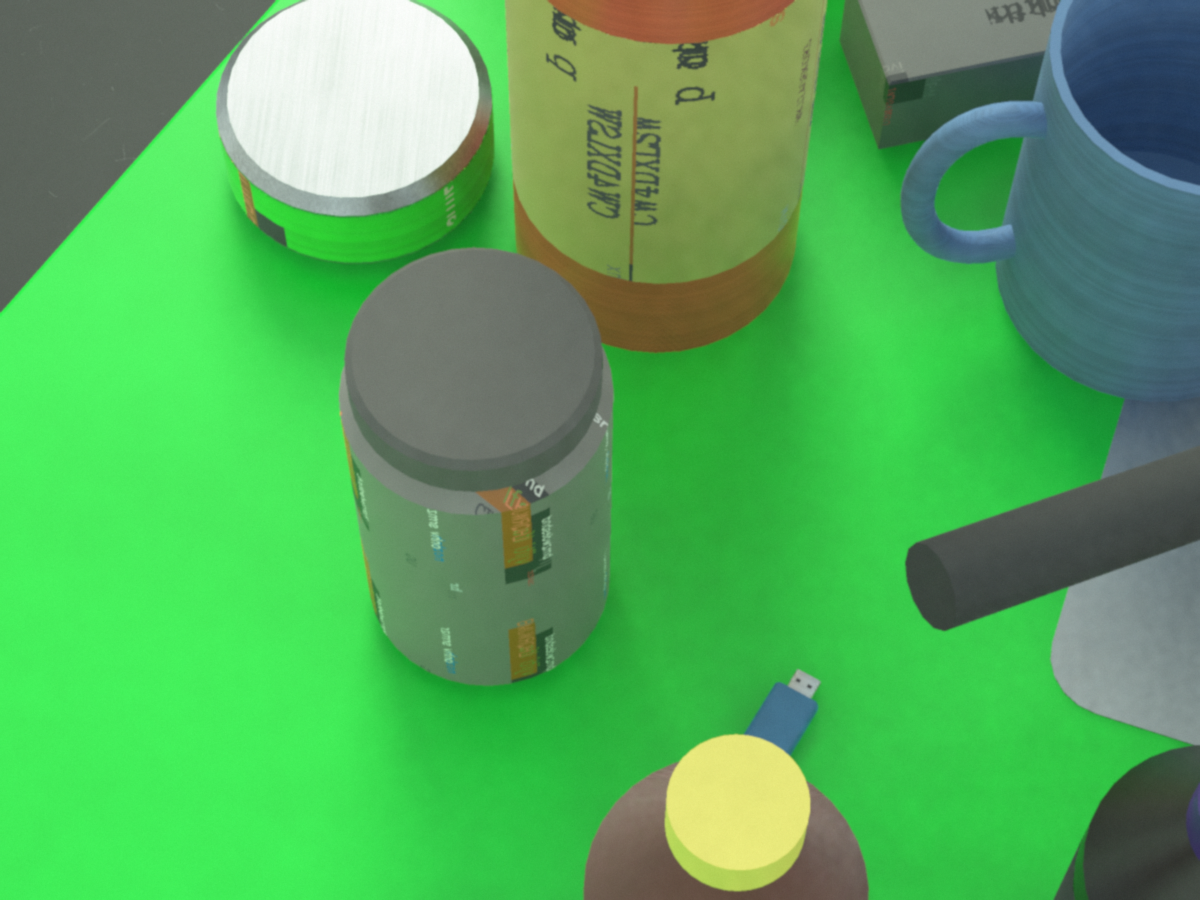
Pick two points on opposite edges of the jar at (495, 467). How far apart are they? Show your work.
Real span ≈ 6.8 cm
Opposite edges: (349, 467), (611, 467)
Apparent span = 611 - 349 = 262 px
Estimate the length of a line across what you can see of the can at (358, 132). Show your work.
Real span ≈ 8.3 cm
Opposite edges: (219, 132), (493, 132)
Apparent span = 493 - 219 = 274 px
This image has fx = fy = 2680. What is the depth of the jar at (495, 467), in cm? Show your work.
Distance = focal length × real span / apparent span = 2680 × 6.8 / 262 = 69.6 cm
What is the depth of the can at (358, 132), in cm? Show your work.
Distance = focal length × real span / apparent span = 2680 × 8.3 / 274 = 81.2 cm
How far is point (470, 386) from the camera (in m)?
0.660
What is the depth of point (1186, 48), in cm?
80.1
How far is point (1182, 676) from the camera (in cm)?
76.8
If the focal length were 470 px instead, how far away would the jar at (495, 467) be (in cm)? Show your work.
Distance = focal length × real span / apparent span = 470 × 6.8 / 262 = 12.2 cm
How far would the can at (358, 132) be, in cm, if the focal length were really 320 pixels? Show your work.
Distance = focal length × real span / apparent span = 320 × 8.3 / 274 = 9.7 cm
